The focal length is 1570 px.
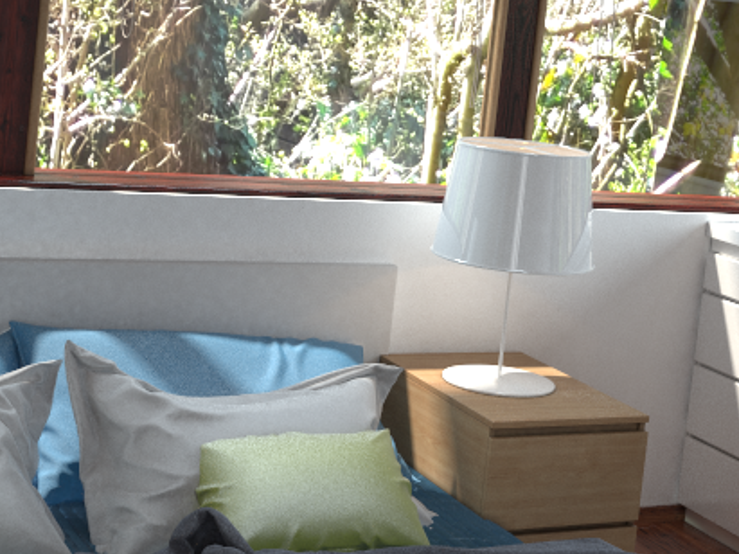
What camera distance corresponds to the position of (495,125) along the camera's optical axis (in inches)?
168

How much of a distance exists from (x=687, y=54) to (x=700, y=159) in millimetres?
318

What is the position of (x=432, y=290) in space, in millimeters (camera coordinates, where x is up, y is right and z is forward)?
(-32, 167, 4149)

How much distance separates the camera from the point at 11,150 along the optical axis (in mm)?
3741

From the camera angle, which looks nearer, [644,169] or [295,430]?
[295,430]

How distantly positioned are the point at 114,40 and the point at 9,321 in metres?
0.71

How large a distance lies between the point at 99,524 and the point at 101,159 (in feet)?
3.28

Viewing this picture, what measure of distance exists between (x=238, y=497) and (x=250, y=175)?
111 cm

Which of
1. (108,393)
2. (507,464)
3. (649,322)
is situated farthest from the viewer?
(649,322)

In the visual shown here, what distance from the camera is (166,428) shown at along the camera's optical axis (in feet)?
10.7

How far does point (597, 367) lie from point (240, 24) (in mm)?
1405

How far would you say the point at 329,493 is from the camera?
125 inches

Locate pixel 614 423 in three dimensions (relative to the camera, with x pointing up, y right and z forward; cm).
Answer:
(-34, 57, 370)

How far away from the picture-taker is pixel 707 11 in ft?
14.8

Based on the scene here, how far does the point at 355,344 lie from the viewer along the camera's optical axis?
4.04 meters

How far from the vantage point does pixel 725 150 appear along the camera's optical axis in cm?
463

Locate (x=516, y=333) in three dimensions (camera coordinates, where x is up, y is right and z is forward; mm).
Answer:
(-150, 402, 4288)

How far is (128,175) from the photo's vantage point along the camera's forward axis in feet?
12.7

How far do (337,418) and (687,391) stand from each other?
59.6 inches

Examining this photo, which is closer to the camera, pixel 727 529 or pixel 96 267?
pixel 96 267

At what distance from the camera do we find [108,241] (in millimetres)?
3750

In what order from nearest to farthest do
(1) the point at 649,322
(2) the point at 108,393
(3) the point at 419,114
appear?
(2) the point at 108,393
(3) the point at 419,114
(1) the point at 649,322

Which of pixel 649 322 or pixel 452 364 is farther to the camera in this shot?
pixel 649 322
